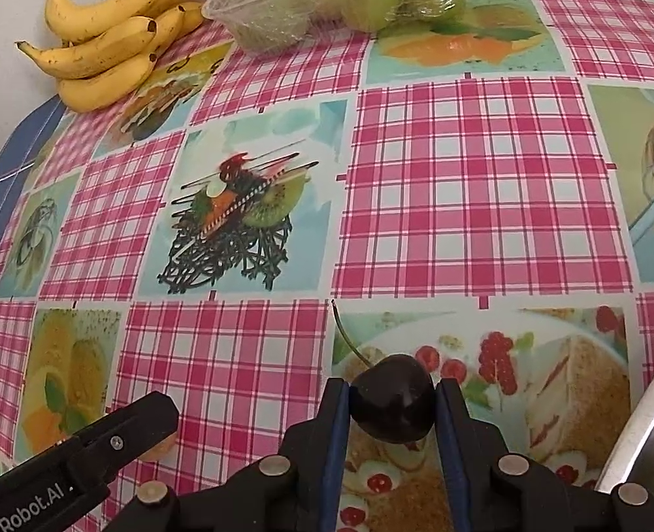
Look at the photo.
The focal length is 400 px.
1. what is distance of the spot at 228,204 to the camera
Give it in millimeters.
208 millimeters
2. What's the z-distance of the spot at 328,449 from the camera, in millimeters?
84 millimeters
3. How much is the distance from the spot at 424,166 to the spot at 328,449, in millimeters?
131 millimeters
